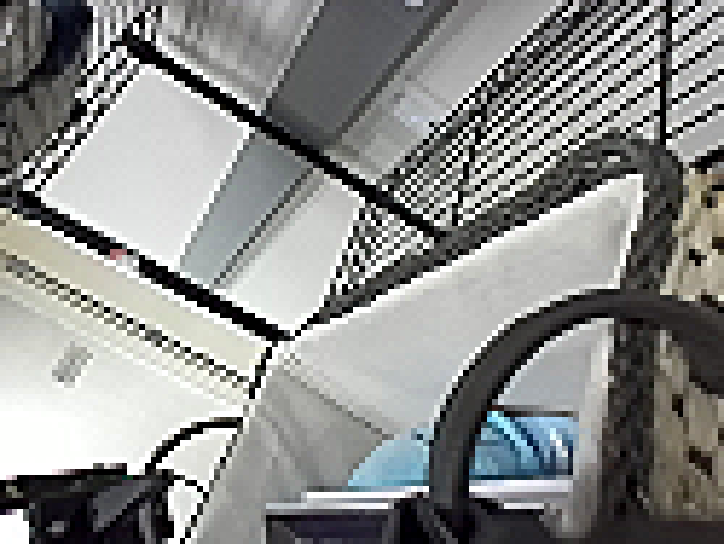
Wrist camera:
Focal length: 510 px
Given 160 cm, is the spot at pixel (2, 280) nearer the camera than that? no
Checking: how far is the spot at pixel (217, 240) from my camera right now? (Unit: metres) 1.315
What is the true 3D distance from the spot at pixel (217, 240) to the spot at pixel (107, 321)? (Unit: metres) 1.824
